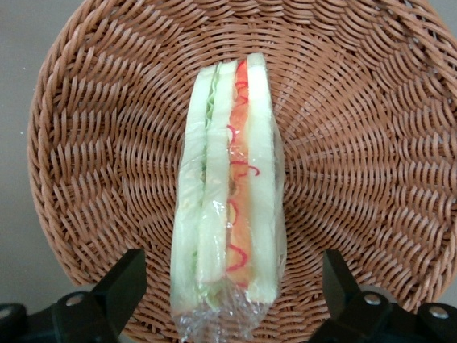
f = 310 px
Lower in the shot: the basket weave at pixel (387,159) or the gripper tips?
The gripper tips.
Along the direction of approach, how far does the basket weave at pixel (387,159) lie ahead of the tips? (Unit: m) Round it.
0.07 m.
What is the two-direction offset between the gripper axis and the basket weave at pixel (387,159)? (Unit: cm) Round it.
11 cm to the right; 4 cm up.
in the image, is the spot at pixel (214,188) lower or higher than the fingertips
Higher.
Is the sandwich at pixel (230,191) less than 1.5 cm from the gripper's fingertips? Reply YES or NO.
NO.
